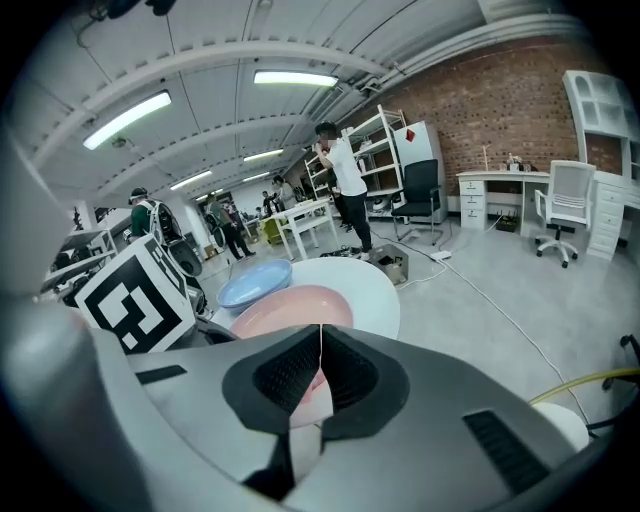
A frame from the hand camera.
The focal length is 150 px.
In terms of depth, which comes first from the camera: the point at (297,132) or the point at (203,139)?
Pretty sure it's the point at (203,139).

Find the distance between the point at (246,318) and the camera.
Close to 0.30m.

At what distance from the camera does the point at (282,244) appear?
Roughly 3.52m from the viewpoint.

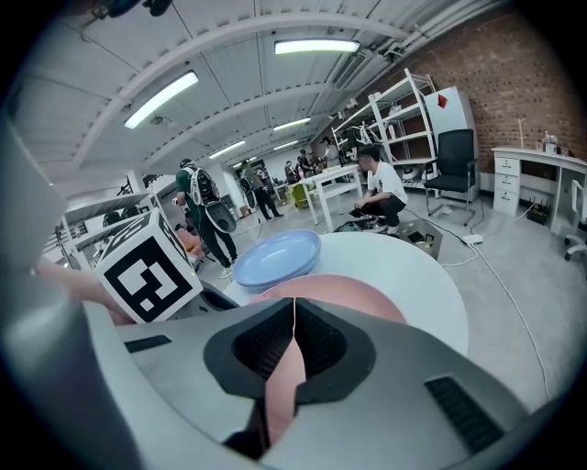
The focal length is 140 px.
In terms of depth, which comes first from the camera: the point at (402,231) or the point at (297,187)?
Pretty sure it's the point at (402,231).

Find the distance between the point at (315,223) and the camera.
Close to 2.32m.

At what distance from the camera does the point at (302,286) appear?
Roughly 0.24m from the viewpoint.

